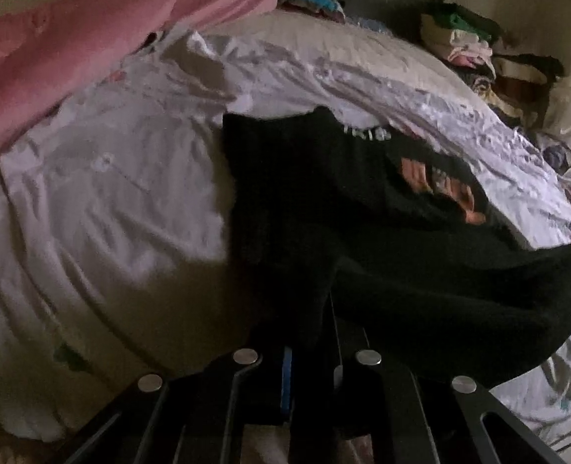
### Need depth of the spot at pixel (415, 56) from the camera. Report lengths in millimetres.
1230 millimetres

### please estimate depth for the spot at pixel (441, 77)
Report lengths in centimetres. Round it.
107 centimetres

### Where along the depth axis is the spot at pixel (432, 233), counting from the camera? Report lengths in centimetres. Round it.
32 centimetres

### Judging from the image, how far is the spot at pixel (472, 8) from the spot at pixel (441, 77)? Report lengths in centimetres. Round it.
143 centimetres

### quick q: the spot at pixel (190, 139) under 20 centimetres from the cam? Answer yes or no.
No

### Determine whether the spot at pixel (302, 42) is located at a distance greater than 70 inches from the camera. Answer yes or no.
No

